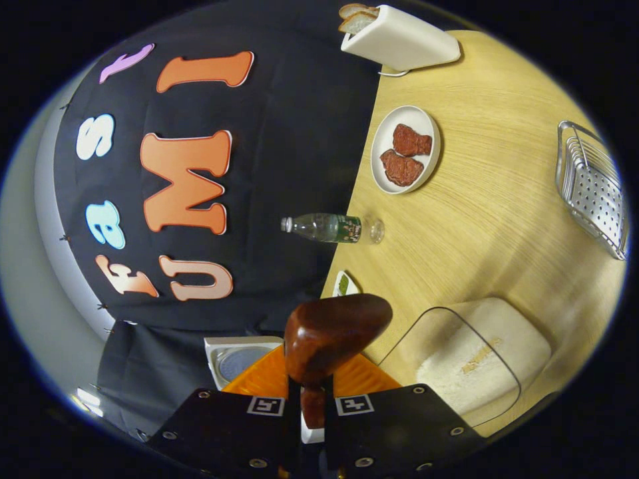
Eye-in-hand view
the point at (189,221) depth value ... 0.616 m
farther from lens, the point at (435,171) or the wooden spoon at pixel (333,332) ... the point at (435,171)
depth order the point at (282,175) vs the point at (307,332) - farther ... the point at (282,175)
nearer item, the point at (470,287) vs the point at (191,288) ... the point at (470,287)
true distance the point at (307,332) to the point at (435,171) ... 0.368 m
